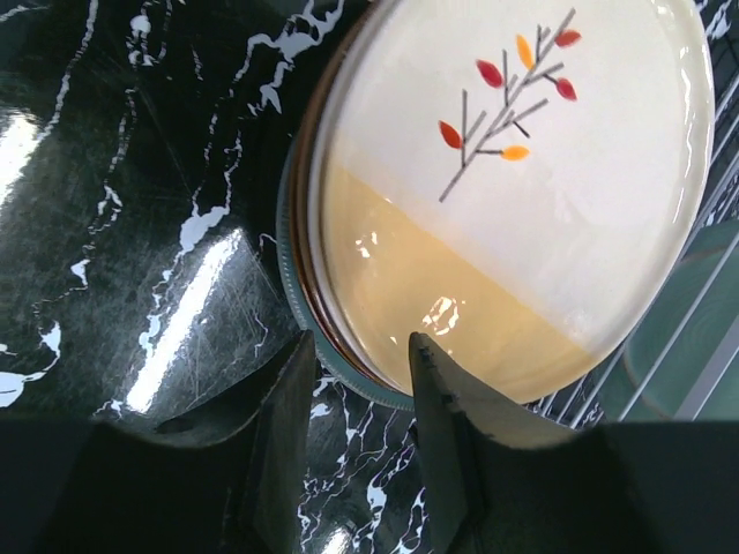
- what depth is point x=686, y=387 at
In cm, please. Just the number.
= 28.8
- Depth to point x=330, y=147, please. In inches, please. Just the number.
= 6.1
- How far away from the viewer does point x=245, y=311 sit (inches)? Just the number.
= 9.4
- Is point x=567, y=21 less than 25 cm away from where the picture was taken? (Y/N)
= Y
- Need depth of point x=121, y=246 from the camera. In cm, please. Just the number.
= 20.0
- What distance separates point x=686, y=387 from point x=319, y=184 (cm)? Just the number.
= 27.7
